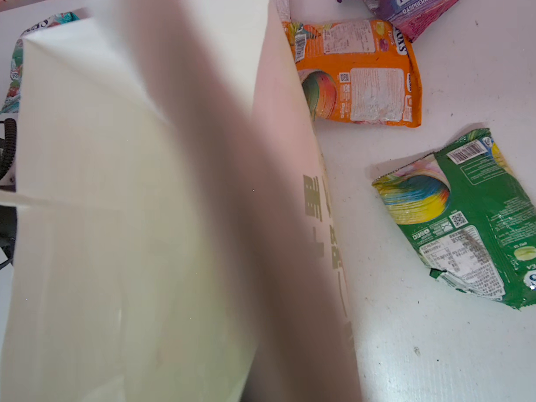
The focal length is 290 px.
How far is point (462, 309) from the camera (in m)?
0.297
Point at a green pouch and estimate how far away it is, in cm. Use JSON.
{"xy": [457, 203], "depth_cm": 28.6}
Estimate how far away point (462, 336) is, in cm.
29.2
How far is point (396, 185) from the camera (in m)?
0.314
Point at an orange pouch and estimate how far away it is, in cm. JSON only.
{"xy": [353, 58], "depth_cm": 33.8}
